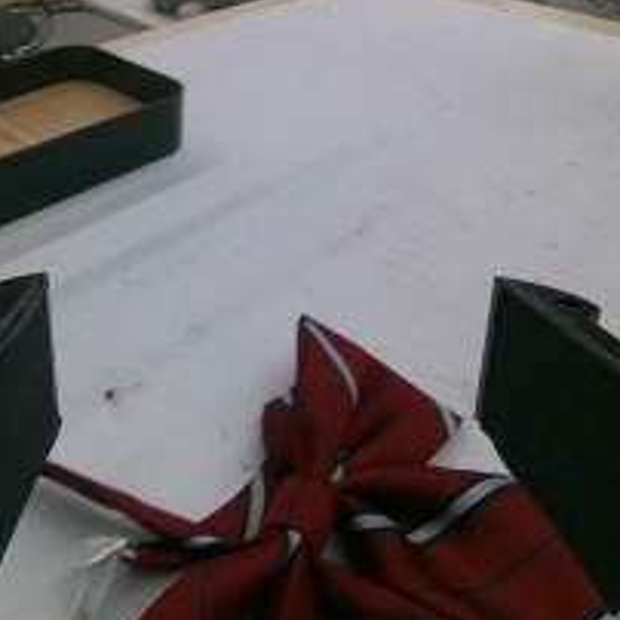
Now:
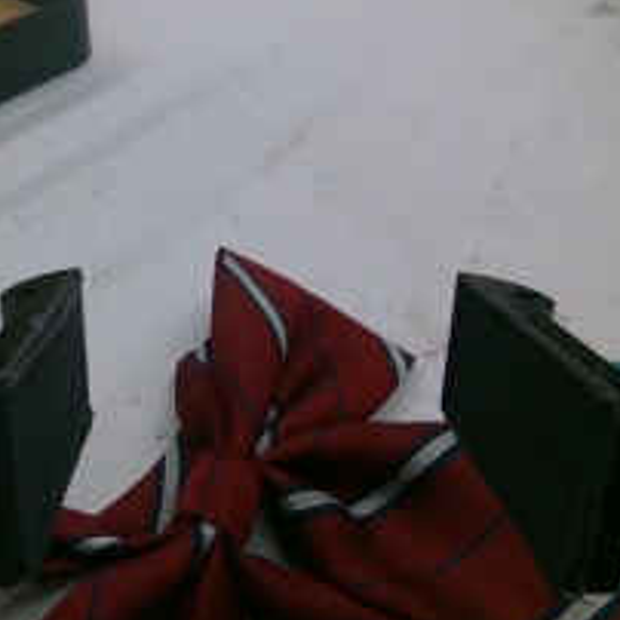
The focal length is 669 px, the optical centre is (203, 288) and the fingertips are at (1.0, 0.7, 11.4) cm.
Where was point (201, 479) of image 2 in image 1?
[287, 497]
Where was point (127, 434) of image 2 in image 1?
[218, 463]
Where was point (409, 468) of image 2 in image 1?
[458, 505]
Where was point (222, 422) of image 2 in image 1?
[305, 453]
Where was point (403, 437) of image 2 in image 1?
[453, 480]
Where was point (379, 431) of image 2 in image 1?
[433, 473]
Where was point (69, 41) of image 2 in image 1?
[165, 133]
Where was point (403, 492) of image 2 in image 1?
[452, 525]
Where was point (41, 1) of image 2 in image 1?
[146, 100]
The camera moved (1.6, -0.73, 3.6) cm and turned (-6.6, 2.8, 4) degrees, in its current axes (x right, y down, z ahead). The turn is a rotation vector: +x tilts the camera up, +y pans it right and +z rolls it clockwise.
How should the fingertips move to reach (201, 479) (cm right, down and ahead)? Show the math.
Same point in image 1: (287, 497)
Lens distortion: small
Without the rotation = (287, 497) rotated by (6.6, -2.8, -4) degrees = (263, 409)
Shift in y = 409 - 479 = -70 px
Pixels from centre = 409 - 288 = 121 px
Depth = (focal length * move down - pixels from centre * move ahead) / shift = (669 * (-0.73) - 121 * 3.6) / (-70) = (-488.37 - 435.6) / (-70) = -923.97 / (-70) = 13.2 cm
Right of the camera = (x - centre x) * depth / focal length = (201 - 203) * 13.2 / 669 = 0.0 cm
Down from the camera = (y - centre y) * depth / focal length = (479 - 288) * 13.2 / 669 = 3.8 cm
Offset = (right, down, depth) - fingertips = (0.0, 3.8, 13.2) - (1.0, 0.7, 11.4) = (-1.0, 3.1, 1.8) cm
Between the fingers? no
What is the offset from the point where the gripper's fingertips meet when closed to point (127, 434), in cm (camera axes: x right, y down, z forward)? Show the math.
Same point in image 1: (218, 463)
Lens distortion: small
Without the rotation = (218, 463) rotated by (6.6, -2.8, -4) degrees = (195, 382)
Shift in x = 195 - 127 = 68 px
Pixels from centre = 195 - 203 = -8 px
Depth = (focal length * move right - pixels from centre * move ahead) / shift = (669 * 1.6 - (-8) * 3.6) / 68 = (1070.4 - (-28.8)) / 68 = 1099.2 / 68 = 16.2 cm
Right of the camera = (x - centre x) * depth / focal length = (127 - 203) * 16.2 / 669 = -1.8 cm
Down from the camera = (y - centre y) * depth / focal length = (434 - 288) * 16.2 / 669 = 3.5 cm
Offset = (right, down, depth) - fingertips = (-1.8, 3.5, 16.2) - (1.0, 0.7, 11.4) = (-2.8, 2.8, 4.8) cm
Between the fingers? no
